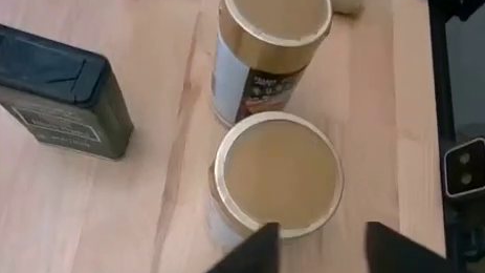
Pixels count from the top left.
- need width of the round tan-topped seasoning jar at (x=276, y=171)
Give it in cm.
- around 5.9 centimeters
- Find the depth of the round tan-topped seasoning jar at (x=276, y=171). Give it in cm.
- around 15.0 centimeters
